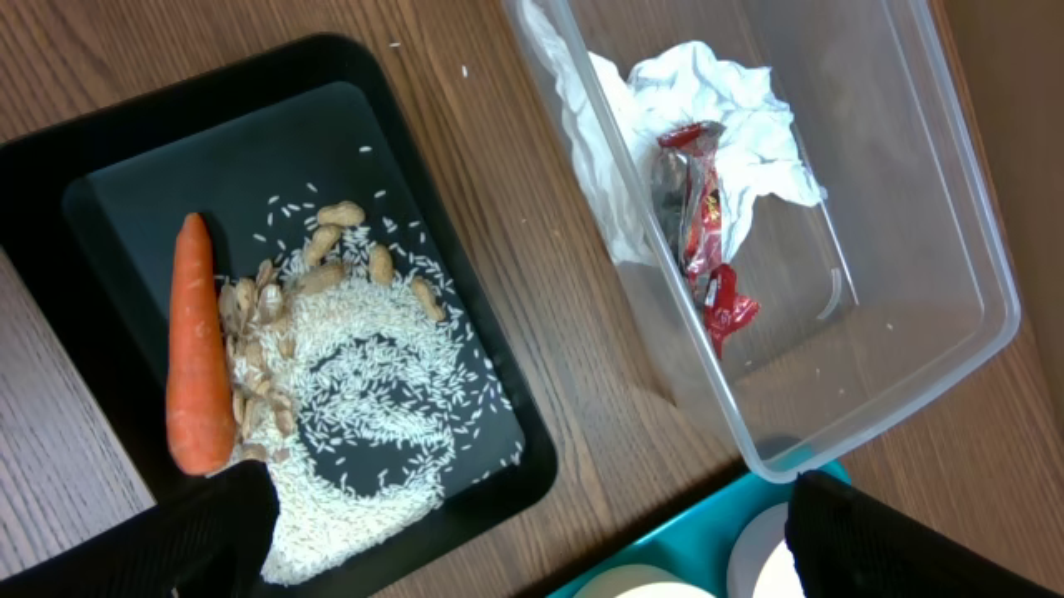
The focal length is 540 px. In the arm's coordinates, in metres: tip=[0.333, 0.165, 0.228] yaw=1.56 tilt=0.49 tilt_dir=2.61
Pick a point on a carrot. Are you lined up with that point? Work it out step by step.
Carrot: at (197, 351)
Where the gripper would land: (432, 341)
Gap right in the picture ≈ -0.119 m
Gap up in the picture ≈ 0.000 m
Picture right, in the arm's axes = (cos(yaw), sin(yaw)) = (cos(1.56), sin(1.56)) = (0.011, 1.000)
Picture up, in the arm's axes = (-sin(yaw), cos(yaw)) = (-1.000, 0.011)
Move = gap right · picture right + gap up · picture up = -0.119 · (0.011, 1.000) + 0.000 · (-1.000, 0.011) = (-0.001, -0.119) m
New position = tip + move = (0.333, 0.165) + (-0.001, -0.119) = (0.332, 0.046) m
Length of the move = √((-0.001)² + (-0.119)²) = 0.119 m
Lined up (within 0.02 m)? 0.119 ≥ 0.02, so no
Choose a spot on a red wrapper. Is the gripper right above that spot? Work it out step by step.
Red wrapper: at (702, 218)
Where the gripper would land: (432, 341)
Gap right in the picture ≈ 0.146 m
Gap up in the picture ≈ 0.073 m
Picture right, in the arm's axes = (cos(yaw), sin(yaw)) = (cos(1.56), sin(1.56)) = (0.011, 1.000)
Picture up, in the arm's axes = (-sin(yaw), cos(yaw)) = (-1.000, 0.011)
Move = gap right · picture right + gap up · picture up = 0.146 · (0.011, 1.000) + 0.073 · (-1.000, 0.011) = (-0.071, 0.147) m
New position = tip + move = (0.333, 0.165) + (-0.071, 0.147) = (0.262, 0.312) m
Length of the move = √((-0.071)² + 0.147²) = 0.163 m
Lined up (within 0.02 m)? 0.163 ≥ 0.02, so no
